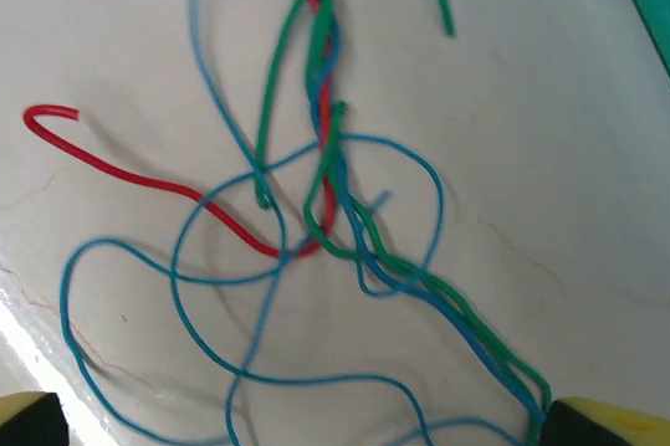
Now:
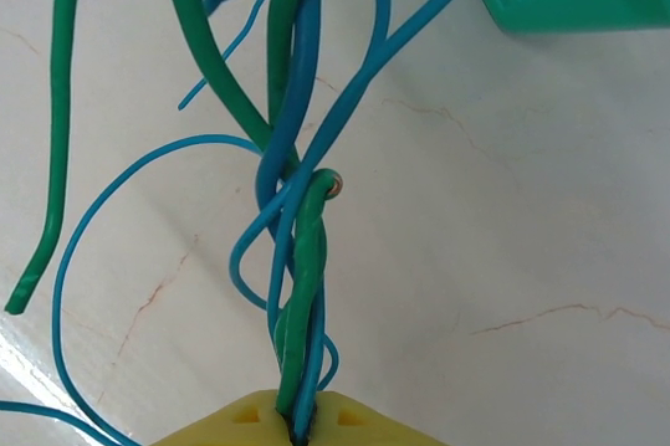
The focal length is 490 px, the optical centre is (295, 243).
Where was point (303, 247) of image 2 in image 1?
moved
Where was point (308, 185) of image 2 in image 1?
moved
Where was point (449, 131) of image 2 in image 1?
out of view
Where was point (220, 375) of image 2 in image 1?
out of view
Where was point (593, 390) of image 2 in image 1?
out of view
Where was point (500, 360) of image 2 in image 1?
out of view
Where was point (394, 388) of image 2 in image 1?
out of view
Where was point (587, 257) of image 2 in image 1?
out of view
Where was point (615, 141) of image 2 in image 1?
out of view
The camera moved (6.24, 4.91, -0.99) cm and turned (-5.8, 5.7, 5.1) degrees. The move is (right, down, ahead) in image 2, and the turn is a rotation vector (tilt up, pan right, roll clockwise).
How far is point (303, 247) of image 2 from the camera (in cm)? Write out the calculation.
Same point in image 1: it moved, so can't triangulate
Depth by eye ≈ 7.4 cm
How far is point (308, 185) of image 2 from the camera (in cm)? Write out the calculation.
Same point in image 1: it moved, so can't triangulate
Depth by eye ≈ 7.3 cm
